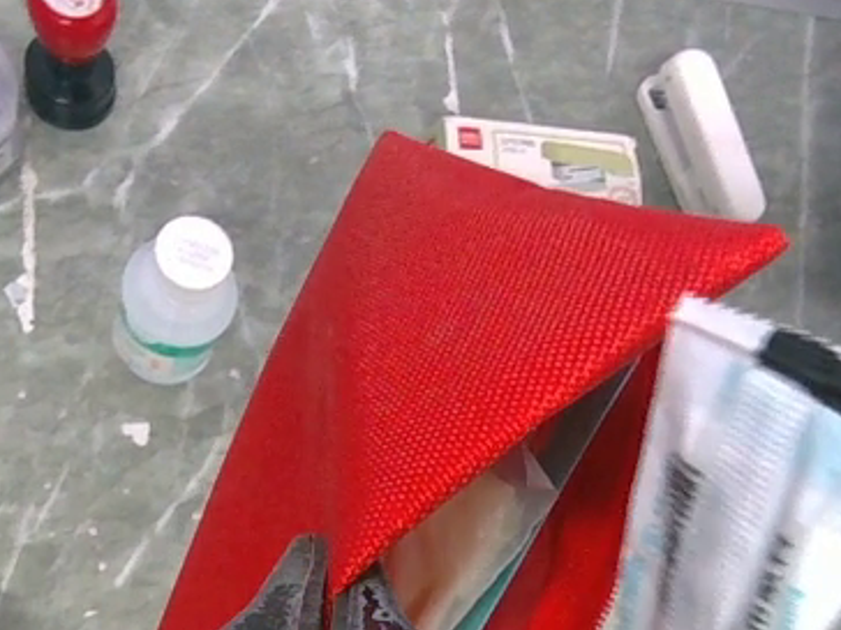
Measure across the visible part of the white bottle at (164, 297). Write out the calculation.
Real span ~ 4.5 cm
Opposite edges: (120, 289), (233, 311)
Apparent span = sqrt((233 - 120)**2 + (311 - 289)**2) = 115 px
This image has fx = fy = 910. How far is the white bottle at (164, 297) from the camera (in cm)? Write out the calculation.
Depth = focal length * real span / apparent span = 910 * 4.5 / 115 = 35.6 cm
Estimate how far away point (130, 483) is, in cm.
40.5
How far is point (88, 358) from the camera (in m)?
0.409
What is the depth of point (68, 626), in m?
0.386
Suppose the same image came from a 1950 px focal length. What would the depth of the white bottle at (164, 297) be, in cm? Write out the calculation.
Depth = focal length * real span / apparent span = 1950 * 4.5 / 115 = 76.3 cm
